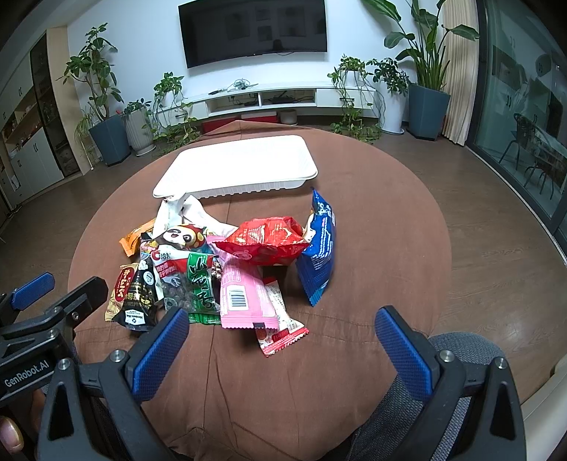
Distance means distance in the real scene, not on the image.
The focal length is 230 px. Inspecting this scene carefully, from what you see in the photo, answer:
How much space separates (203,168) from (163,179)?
3.61 inches

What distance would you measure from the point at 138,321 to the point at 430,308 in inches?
12.38

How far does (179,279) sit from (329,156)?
1.330ft

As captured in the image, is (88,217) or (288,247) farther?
(88,217)

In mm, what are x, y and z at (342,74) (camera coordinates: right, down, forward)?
(537, -1432, 1658)

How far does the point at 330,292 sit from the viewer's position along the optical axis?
0.759 ft

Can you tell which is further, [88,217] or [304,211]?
[88,217]

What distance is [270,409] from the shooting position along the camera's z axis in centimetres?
14.6

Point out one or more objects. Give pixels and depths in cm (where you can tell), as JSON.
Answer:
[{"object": "pink pack", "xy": [244, 289], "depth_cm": 19.1}, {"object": "red bag", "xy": [265, 240], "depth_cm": 18.8}, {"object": "blue bag", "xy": [319, 247], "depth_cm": 21.7}, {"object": "brown cloth", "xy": [372, 216], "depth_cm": 32.1}, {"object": "glass door", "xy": [532, 134]}, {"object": "empty white tray", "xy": [240, 165], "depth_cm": 43.5}]

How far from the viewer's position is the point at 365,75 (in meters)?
1.693

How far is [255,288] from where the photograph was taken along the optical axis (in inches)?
7.80

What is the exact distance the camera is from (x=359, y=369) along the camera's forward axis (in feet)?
0.548

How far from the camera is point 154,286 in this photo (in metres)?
0.219

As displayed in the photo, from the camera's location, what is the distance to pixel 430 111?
5.513ft

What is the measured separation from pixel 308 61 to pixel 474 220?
201.4 centimetres

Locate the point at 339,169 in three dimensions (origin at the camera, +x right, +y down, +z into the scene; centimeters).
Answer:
(11.2, -12.2, 43.0)

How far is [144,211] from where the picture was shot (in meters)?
0.376

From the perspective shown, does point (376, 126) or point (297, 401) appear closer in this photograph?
point (297, 401)
